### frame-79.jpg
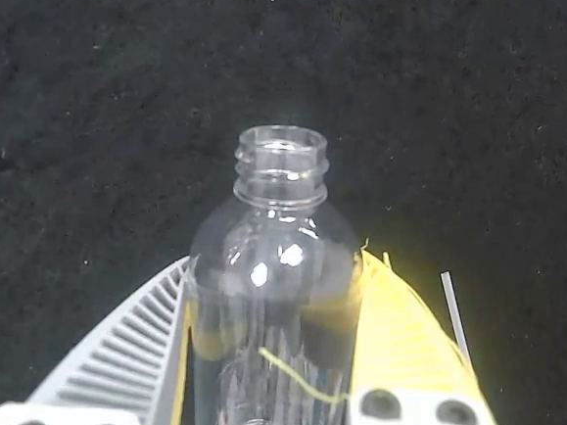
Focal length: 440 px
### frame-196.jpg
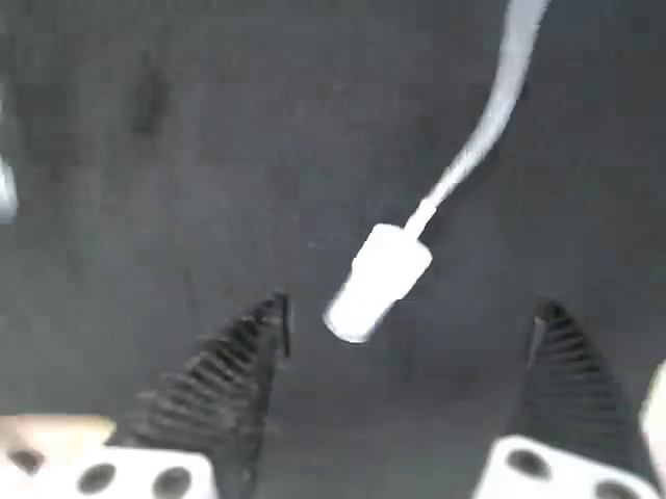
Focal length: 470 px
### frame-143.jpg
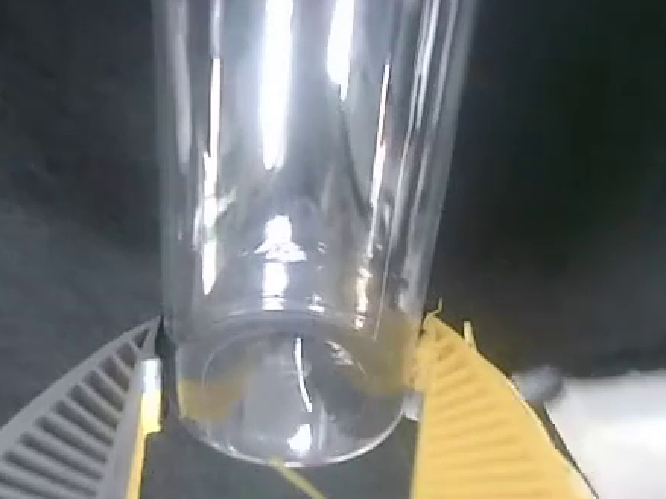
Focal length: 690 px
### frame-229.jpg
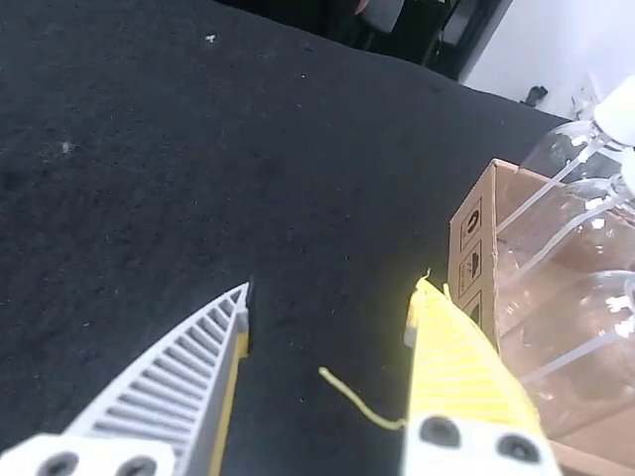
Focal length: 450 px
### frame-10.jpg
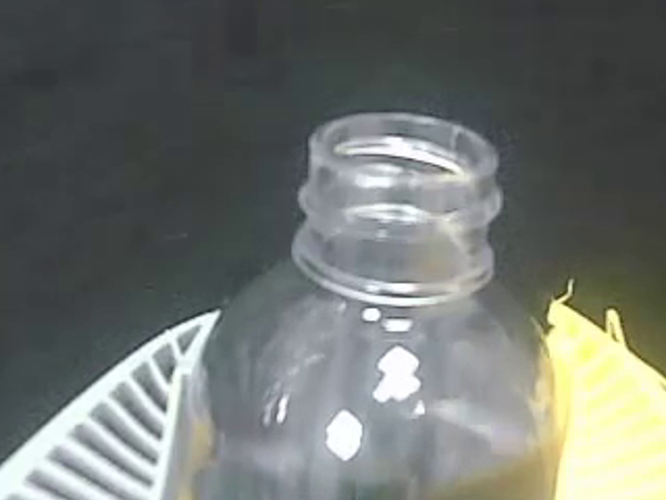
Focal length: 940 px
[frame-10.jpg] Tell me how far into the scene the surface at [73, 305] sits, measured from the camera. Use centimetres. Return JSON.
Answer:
{"result_cm": 18.6}
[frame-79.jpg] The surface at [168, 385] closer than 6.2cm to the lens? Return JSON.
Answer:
{"result": false}
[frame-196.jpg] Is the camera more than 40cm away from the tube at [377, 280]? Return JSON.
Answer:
{"result": false}
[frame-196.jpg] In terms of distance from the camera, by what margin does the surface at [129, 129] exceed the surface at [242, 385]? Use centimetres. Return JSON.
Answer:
{"result_cm": 6.3}
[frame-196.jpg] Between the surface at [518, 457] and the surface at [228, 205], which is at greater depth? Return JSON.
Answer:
{"result": "surface at [228, 205]"}
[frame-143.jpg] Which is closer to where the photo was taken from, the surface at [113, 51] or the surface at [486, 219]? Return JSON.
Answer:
{"result": "surface at [113, 51]"}
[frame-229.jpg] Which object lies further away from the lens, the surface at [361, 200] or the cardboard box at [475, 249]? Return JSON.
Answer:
{"result": "surface at [361, 200]"}
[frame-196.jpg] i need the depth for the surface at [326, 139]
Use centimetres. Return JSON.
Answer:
{"result_cm": 16.2}
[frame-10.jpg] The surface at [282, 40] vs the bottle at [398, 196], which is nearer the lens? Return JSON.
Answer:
{"result": "bottle at [398, 196]"}
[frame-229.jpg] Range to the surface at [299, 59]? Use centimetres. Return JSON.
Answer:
{"result_cm": 39.6}
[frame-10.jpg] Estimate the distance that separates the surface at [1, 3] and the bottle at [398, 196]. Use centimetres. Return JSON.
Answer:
{"result_cm": 12.4}
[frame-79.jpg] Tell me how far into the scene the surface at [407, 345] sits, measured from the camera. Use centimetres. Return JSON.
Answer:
{"result_cm": 9.6}
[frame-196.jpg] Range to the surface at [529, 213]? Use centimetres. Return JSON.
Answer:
{"result_cm": 17.5}
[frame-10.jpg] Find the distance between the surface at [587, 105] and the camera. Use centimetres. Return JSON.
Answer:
{"result_cm": 21.0}
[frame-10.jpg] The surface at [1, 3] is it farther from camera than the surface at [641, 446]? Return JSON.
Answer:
{"result": true}
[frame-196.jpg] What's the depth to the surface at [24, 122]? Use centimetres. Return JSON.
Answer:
{"result_cm": 15.8}
